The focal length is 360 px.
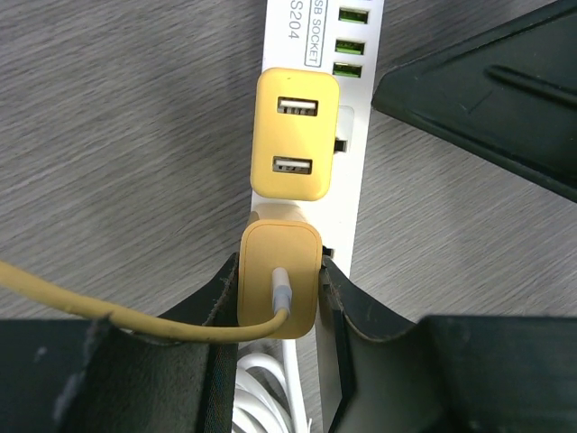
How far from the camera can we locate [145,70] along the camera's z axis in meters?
0.162

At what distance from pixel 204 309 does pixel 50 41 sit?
0.142m

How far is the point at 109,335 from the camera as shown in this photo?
0.038m

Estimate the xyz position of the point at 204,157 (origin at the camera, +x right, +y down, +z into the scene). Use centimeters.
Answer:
(-4.2, -3.0, 17.6)

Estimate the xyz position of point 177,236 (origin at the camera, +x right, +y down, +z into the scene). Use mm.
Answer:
(-57, 9, 180)

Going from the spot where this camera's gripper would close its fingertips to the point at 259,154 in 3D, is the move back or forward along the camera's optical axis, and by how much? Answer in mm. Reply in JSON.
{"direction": "back", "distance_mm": 34}

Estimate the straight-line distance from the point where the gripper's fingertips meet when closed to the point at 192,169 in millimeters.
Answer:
67

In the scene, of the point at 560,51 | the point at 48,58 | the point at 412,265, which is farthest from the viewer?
the point at 412,265

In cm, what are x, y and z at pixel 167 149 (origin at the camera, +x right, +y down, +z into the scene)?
(-5.9, -3.3, 17.1)

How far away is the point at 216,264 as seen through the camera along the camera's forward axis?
189 mm

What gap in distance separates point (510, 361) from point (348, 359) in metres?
0.048

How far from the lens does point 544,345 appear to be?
1.32 inches

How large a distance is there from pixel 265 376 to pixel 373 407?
159mm

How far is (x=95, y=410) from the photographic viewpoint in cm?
3.6

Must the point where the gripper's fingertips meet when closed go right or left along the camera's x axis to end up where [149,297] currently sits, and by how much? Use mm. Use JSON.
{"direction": "left", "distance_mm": 69}

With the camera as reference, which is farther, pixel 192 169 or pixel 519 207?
pixel 519 207

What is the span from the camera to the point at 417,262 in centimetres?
22.5

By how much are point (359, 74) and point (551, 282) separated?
229mm

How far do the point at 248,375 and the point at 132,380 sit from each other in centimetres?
16.5

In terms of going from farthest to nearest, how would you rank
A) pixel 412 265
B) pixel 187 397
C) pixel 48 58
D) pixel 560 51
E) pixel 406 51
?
1. pixel 412 265
2. pixel 406 51
3. pixel 48 58
4. pixel 560 51
5. pixel 187 397

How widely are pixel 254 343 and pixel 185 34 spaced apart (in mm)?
163

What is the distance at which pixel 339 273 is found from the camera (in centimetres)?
12.0

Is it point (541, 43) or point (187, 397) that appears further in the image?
point (541, 43)

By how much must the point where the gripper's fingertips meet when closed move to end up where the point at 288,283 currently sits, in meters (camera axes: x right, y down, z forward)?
(0.003, 0.003, -0.034)

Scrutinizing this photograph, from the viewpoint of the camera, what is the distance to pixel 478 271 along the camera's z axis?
0.789ft

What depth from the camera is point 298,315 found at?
0.123m

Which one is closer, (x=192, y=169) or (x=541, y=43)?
(x=541, y=43)
